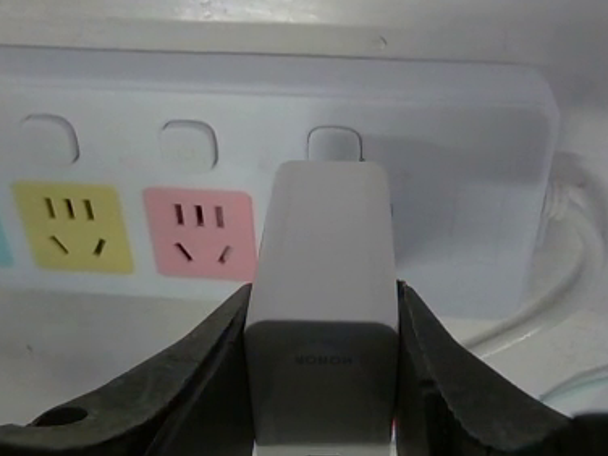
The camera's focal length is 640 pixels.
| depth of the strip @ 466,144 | 17.1cm. |
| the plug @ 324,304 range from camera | 11.9cm. |
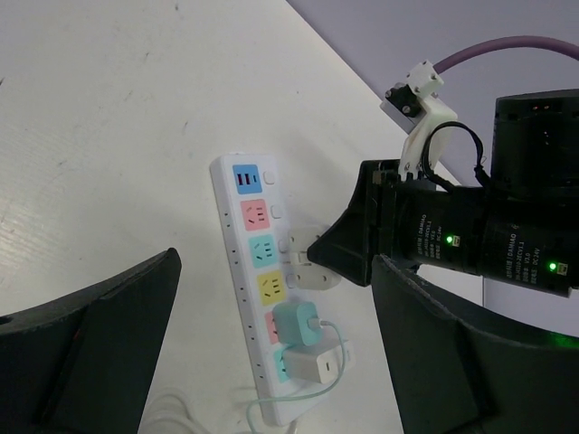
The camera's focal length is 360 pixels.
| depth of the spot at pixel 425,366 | 9.1cm. |
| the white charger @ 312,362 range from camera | 34.8cm. |
